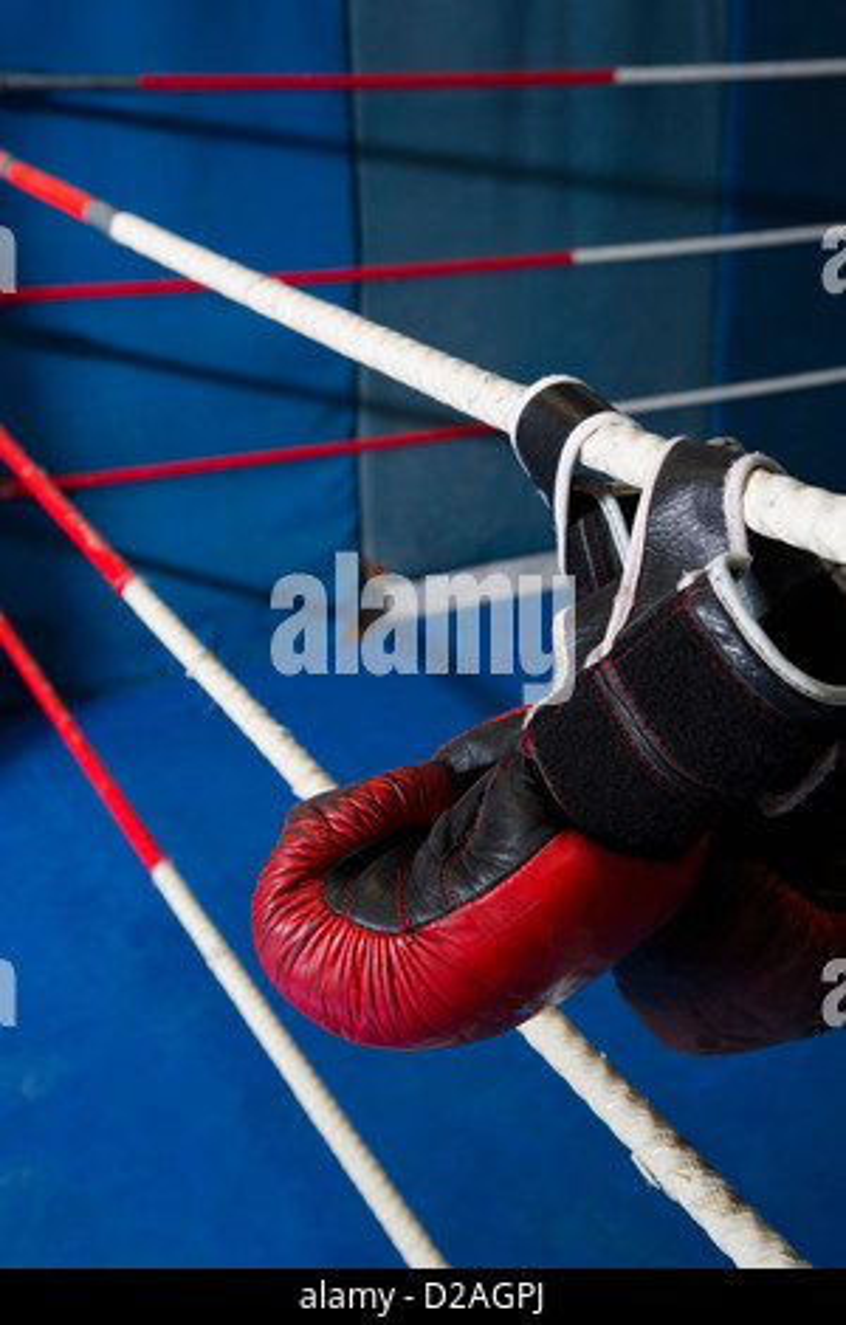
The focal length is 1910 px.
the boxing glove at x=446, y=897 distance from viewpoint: 71.4 centimetres
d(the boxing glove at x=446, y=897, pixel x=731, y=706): 14.6 centimetres
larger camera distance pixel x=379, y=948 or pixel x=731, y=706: pixel x=379, y=948
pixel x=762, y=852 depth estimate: 73.7 centimetres
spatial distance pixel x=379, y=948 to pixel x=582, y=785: 11.2 centimetres
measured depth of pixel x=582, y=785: 67.6 centimetres
